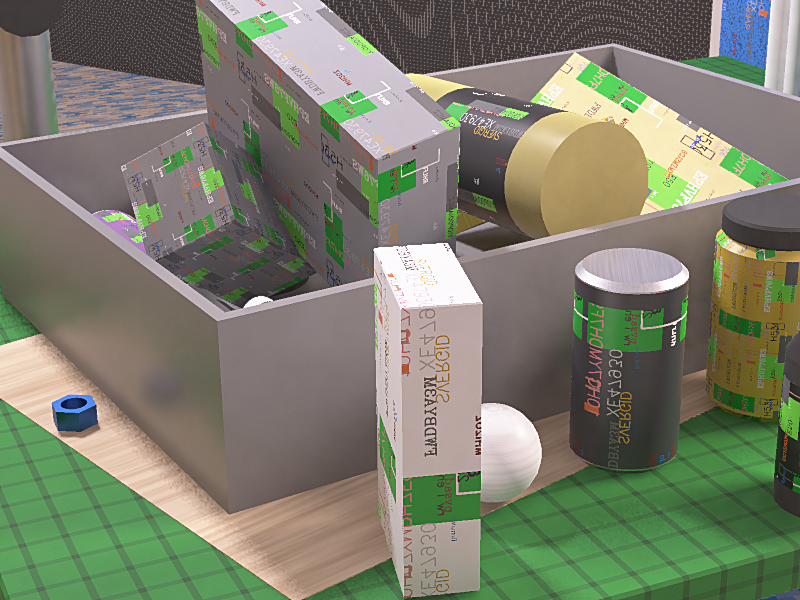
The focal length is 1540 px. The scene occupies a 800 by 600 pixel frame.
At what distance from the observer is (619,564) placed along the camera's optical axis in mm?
826

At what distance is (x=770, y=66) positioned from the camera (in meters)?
1.512

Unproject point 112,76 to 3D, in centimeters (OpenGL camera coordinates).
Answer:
(-83.3, 64.8, -445.9)

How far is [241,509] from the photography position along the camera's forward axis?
881 mm

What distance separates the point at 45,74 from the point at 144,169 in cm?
34.4

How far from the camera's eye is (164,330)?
904 millimetres

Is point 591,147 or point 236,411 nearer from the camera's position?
point 236,411

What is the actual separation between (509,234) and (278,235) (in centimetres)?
31.1

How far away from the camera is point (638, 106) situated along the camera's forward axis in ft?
4.044

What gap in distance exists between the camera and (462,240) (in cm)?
128.7

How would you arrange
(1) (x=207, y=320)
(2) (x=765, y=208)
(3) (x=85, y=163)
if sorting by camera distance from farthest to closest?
(3) (x=85, y=163) → (2) (x=765, y=208) → (1) (x=207, y=320)

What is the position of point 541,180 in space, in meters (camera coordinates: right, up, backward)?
(0.089, 0.075, -0.971)

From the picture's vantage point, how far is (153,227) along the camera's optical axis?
3.294ft

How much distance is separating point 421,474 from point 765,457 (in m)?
0.269

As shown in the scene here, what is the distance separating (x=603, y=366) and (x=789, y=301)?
134 mm

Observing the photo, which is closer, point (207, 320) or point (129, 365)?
point (207, 320)

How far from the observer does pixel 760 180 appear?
3.977 ft

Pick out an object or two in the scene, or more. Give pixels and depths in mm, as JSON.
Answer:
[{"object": "box", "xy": [428, 417], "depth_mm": 758}]
